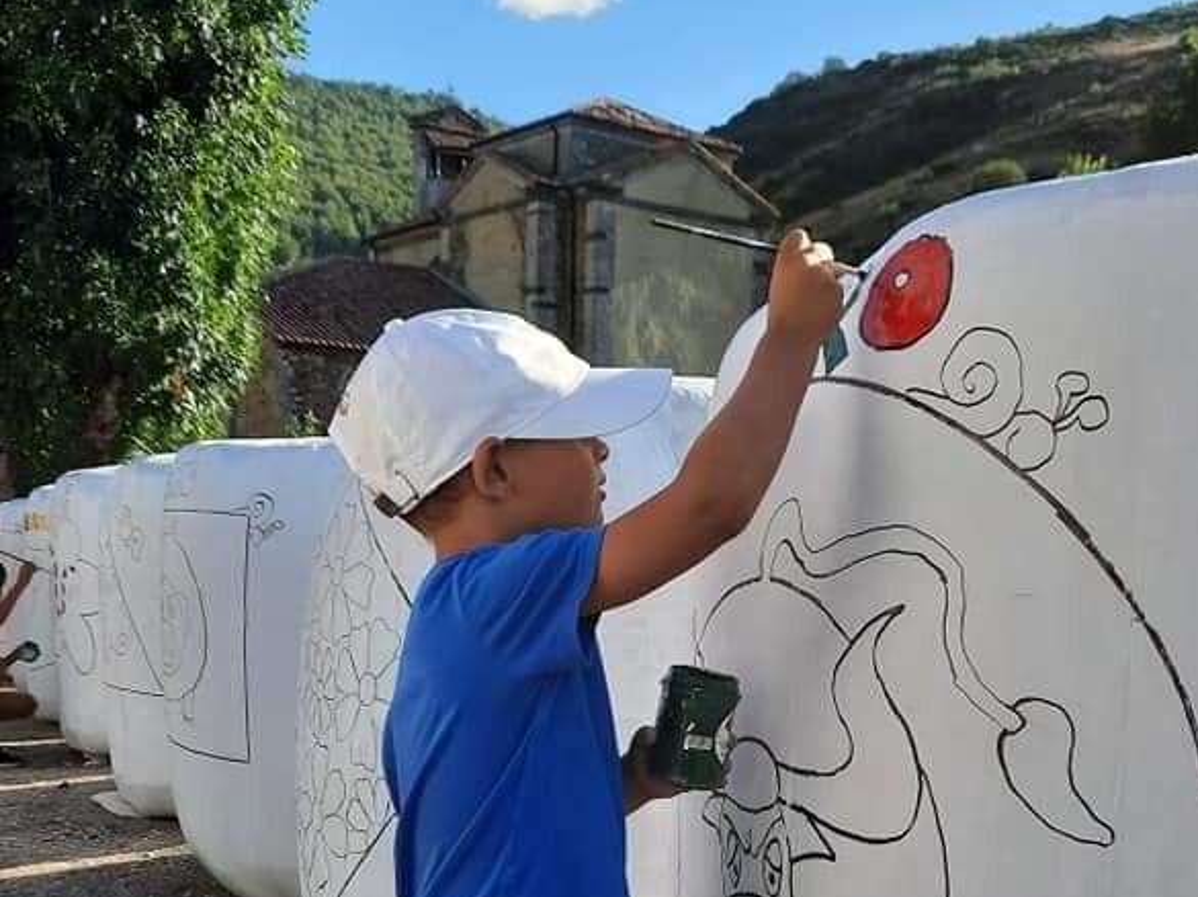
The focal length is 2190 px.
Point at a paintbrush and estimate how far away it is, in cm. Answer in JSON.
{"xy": [736, 240], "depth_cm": 170.1}
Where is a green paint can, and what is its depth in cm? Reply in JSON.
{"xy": [693, 725], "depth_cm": 157.1}
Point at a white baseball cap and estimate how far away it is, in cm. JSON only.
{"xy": [472, 400], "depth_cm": 153.6}
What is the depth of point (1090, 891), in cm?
139.1
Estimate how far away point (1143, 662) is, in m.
1.372
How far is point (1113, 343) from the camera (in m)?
1.384
